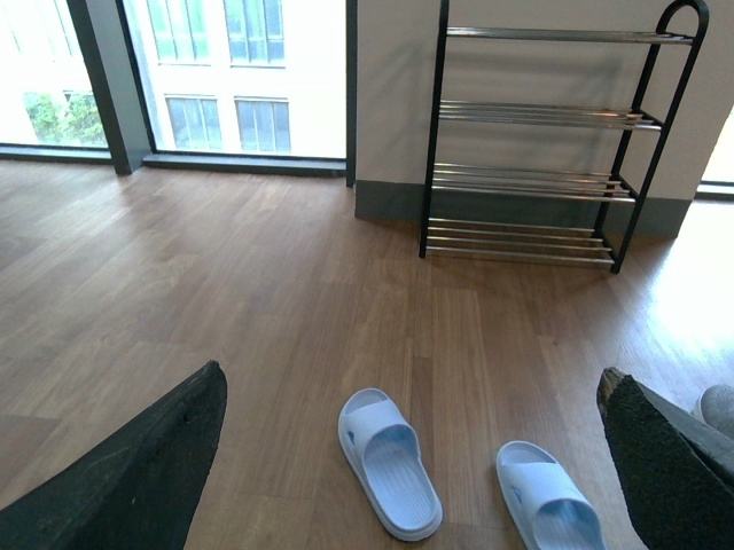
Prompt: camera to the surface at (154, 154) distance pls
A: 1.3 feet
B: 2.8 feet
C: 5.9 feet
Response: C

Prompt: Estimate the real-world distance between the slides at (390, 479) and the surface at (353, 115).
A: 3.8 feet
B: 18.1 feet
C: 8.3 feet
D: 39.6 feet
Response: A

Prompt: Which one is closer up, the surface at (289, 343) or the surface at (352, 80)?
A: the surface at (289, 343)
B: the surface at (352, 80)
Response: A

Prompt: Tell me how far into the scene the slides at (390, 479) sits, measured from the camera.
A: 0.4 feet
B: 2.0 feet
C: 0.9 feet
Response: B

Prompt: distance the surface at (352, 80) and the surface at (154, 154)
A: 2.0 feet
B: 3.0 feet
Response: B

